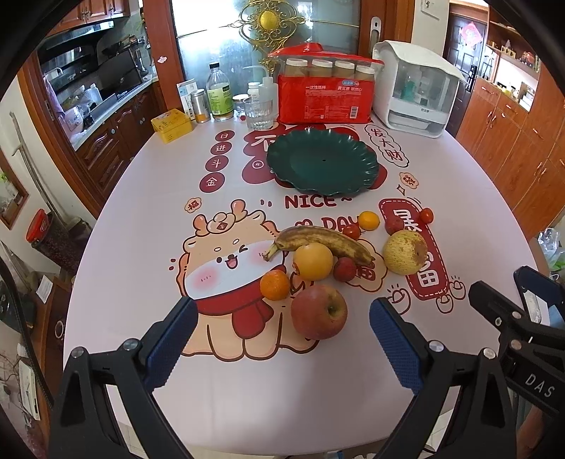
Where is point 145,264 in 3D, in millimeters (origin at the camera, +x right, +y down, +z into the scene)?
(-236, 44, 324)

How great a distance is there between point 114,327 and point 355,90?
0.765m

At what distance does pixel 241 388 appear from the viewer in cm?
22.2

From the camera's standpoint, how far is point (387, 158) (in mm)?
472

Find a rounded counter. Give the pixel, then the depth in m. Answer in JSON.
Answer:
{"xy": [148, 226], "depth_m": 0.371}

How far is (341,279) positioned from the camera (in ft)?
0.936

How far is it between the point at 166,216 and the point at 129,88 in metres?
2.000

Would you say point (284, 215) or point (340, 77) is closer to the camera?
point (284, 215)

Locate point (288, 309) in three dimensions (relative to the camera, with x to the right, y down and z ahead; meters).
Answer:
(0.010, 0.094, 0.281)

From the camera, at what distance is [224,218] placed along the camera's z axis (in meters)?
0.373

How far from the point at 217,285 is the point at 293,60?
1.771 ft

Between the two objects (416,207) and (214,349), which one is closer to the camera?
(214,349)

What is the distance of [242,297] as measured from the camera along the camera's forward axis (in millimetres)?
292

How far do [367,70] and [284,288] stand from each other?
0.609 m

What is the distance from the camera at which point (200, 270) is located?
0.317 metres

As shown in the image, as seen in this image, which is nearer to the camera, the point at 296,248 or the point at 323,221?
the point at 296,248

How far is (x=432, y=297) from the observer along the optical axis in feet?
0.902

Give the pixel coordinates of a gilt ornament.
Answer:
[268, 17]

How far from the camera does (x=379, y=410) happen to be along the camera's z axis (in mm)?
195
